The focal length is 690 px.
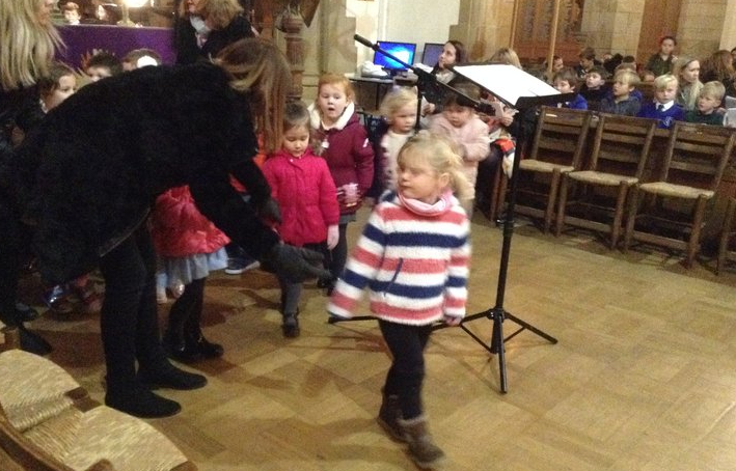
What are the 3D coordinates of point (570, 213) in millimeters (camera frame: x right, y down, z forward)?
(1582, -174, 5393)

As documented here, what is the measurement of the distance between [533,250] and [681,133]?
127 cm

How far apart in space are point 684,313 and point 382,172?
5.93 feet

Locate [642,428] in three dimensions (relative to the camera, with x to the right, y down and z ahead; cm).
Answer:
(101, 71, 254)

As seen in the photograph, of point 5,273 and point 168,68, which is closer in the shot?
point 168,68

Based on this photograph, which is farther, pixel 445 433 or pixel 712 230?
pixel 712 230

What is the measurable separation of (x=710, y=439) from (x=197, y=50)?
296 cm

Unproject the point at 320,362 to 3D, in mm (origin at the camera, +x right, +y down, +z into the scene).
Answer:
(-203, 541, 2923)

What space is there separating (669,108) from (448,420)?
384 cm

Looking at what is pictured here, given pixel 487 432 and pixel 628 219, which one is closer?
pixel 487 432

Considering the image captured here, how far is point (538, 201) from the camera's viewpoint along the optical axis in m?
5.53

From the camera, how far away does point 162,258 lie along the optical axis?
2.76 metres

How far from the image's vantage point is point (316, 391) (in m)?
2.68

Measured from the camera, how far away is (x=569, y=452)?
7.76ft

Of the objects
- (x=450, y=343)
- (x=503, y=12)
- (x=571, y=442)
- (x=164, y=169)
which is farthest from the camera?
(x=503, y=12)

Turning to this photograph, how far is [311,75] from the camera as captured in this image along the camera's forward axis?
796 cm

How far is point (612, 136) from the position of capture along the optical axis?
496 cm

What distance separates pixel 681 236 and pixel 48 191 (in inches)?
171

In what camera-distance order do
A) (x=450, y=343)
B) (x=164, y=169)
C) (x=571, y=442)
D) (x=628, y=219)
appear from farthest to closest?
(x=628, y=219), (x=450, y=343), (x=571, y=442), (x=164, y=169)

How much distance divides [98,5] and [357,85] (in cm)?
361

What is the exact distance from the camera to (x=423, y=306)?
2.13 m

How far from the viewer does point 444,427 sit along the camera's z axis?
2474 millimetres

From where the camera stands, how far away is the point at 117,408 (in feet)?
7.71
